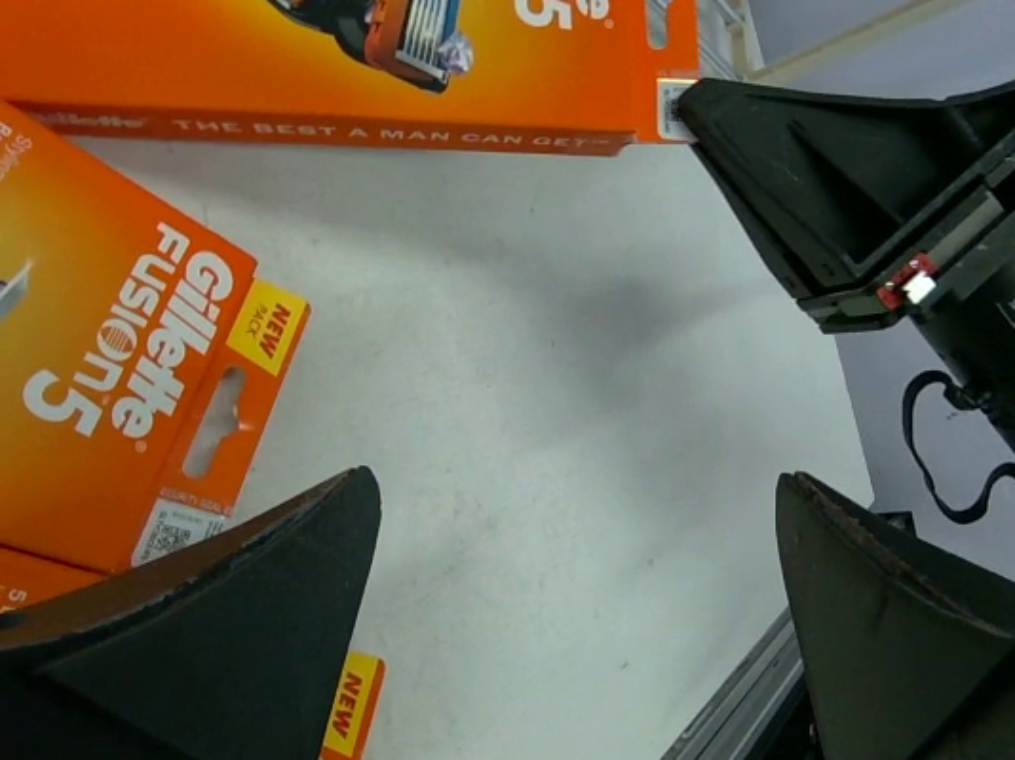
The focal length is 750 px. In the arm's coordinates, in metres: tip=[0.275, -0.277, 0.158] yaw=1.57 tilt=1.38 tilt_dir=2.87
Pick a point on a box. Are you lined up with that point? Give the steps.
Box: at (339, 38)
Spot straight below the gripper: (227, 547)
Gap right in the picture ≈ -0.034 m, after correcting for the viewing angle (in raw pixels, the point is right of the landing spot)
Gap up in the picture ≈ 0.126 m
Picture right, in the arm's axes = (cos(yaw), sin(yaw)) = (cos(1.57), sin(1.57)) = (0.001, 1.000)
Picture up, in the arm's axes = (-sin(yaw), cos(yaw)) = (-1.000, 0.001)
Move = gap right × picture right + gap up × picture up = -0.034 × (0.001, 1.000) + 0.126 × (-1.000, 0.001) = (-0.126, -0.034) m
New position = tip + move = (0.275, -0.277) + (-0.126, -0.034) = (0.149, -0.311) m
Length of the move = √((-0.126)² + (-0.034)²) = 0.131 m
Lined up (within 0.02 m)? 0.131 ≥ 0.02, so no
